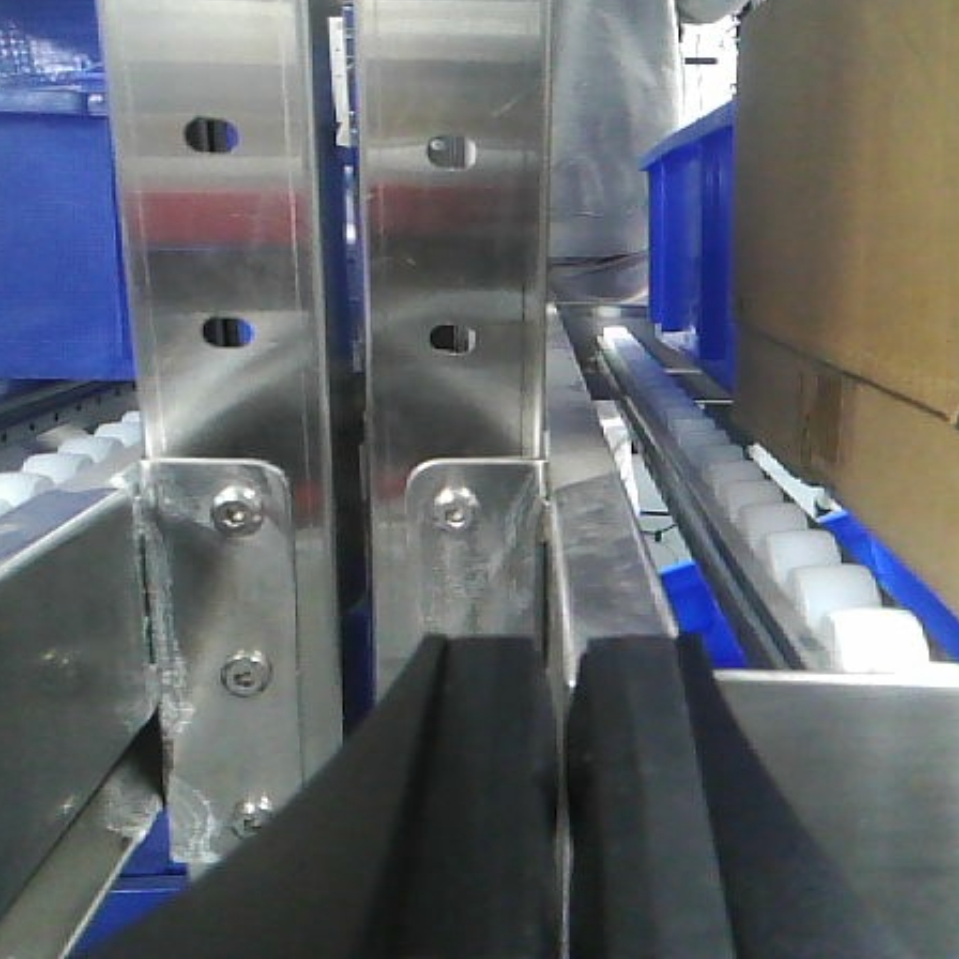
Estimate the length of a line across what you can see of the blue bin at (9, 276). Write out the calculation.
True size: about 17.6 cm
Edges: (9, 93), (9, 377)
Apparent size = 377 - 93 = 284 px
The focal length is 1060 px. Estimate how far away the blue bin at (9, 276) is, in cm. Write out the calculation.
Depth = focal length * true size / apparent size = 1060 * 17.6 / 284 = 65.7 cm
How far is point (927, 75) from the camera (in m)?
0.29
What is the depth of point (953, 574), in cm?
28.2
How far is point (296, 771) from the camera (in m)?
0.32
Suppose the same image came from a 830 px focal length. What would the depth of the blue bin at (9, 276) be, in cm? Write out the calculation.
Depth = focal length * true size / apparent size = 830 * 17.6 / 284 = 51.4 cm
